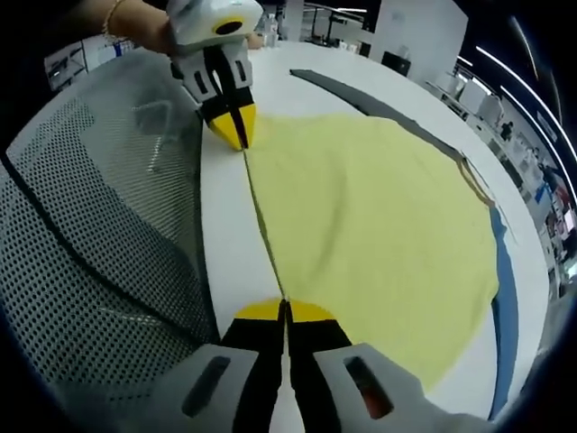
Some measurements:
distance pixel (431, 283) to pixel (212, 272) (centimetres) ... 19.0
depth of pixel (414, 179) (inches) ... 8.0
